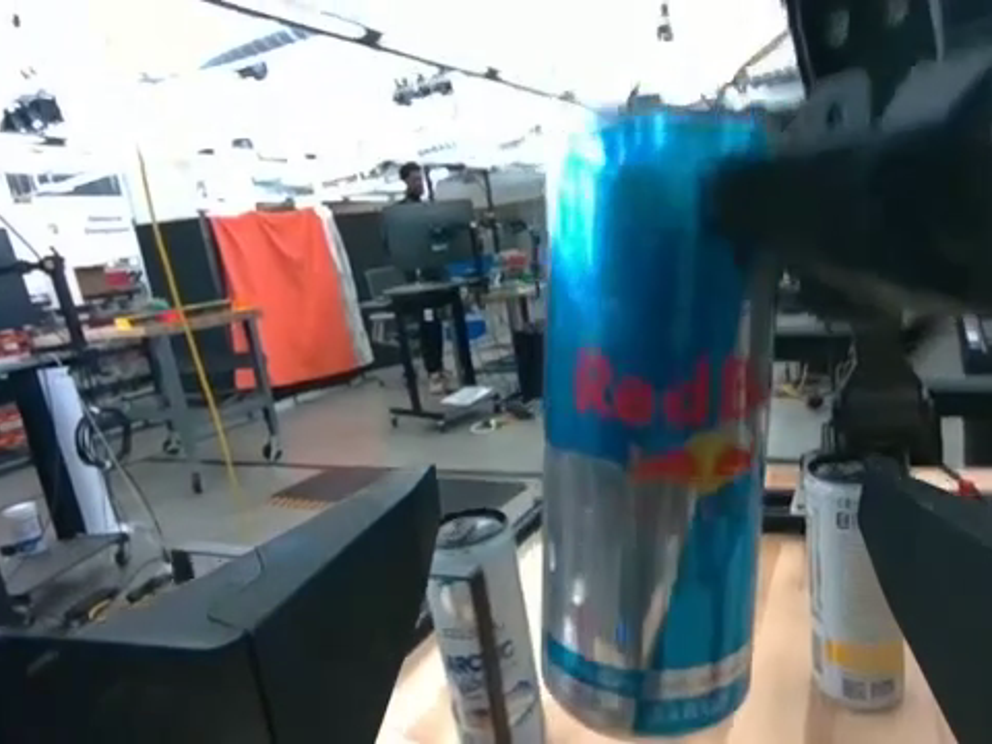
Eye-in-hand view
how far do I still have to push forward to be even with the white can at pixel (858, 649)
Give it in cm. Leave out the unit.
23.4
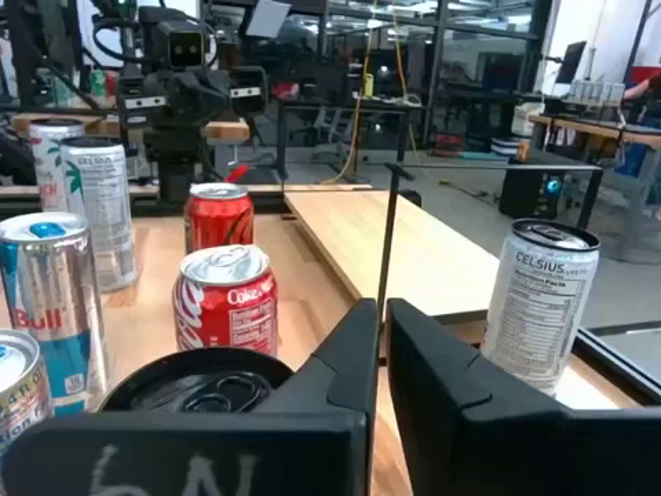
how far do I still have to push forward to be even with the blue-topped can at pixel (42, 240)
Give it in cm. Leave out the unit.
15.2
